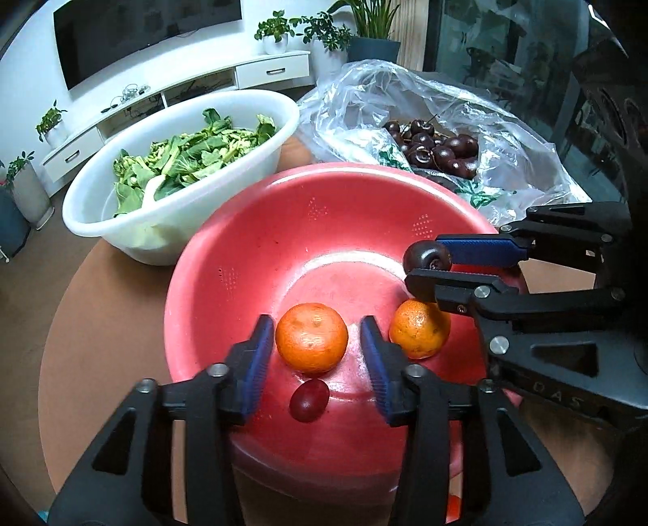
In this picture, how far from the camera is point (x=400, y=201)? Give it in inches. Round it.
about 7 in
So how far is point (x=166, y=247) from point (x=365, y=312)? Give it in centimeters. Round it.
about 15 cm
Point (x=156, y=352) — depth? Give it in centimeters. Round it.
about 15 cm
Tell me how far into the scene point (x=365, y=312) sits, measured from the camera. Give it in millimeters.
about 168 mm
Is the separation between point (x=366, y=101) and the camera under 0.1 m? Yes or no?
no
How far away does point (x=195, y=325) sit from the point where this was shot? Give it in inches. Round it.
about 4 in
